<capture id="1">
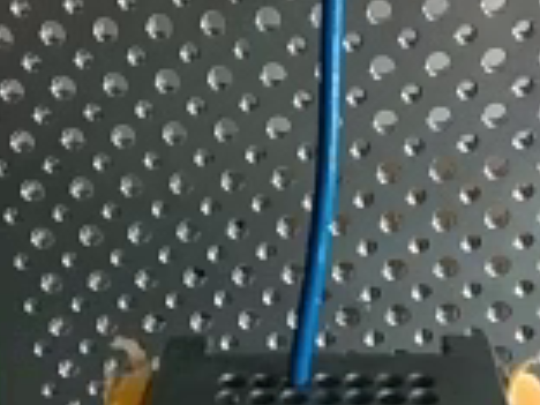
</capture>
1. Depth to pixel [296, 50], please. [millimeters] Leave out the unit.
384
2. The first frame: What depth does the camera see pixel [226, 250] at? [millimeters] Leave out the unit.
413
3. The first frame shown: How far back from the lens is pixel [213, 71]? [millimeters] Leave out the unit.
388
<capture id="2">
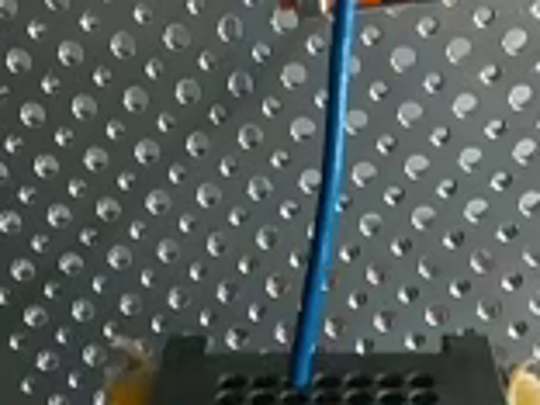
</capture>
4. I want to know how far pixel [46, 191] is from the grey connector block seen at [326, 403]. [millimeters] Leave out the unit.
302
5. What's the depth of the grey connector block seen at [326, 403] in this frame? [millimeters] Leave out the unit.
120
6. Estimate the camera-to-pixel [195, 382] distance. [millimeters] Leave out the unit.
124
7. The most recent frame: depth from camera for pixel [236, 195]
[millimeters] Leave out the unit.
398
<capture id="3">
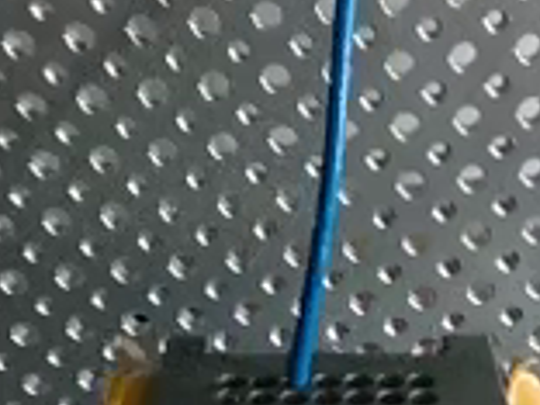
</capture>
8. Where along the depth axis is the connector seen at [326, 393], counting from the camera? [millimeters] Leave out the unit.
120
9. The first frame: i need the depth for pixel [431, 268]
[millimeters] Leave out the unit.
405
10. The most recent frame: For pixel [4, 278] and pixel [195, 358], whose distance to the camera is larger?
pixel [4, 278]
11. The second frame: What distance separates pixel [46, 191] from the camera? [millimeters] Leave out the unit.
406
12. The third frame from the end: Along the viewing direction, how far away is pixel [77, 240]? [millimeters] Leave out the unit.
419
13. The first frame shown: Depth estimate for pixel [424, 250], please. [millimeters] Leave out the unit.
404
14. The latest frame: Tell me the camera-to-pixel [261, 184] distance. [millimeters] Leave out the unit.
346
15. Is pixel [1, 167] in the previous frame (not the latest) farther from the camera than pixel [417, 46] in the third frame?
yep
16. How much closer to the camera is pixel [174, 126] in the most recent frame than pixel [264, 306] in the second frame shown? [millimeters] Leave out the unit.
67
